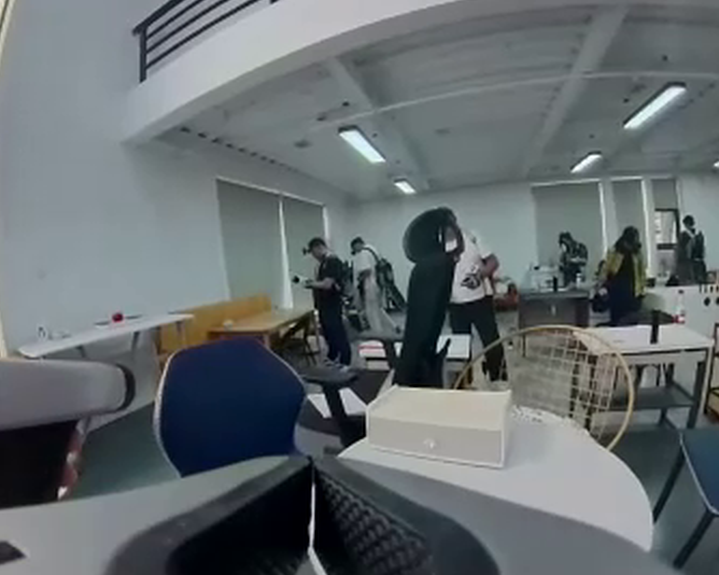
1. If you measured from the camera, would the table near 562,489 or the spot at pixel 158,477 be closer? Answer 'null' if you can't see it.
the table near 562,489
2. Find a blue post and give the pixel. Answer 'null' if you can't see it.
null
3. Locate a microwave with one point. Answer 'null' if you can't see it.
null
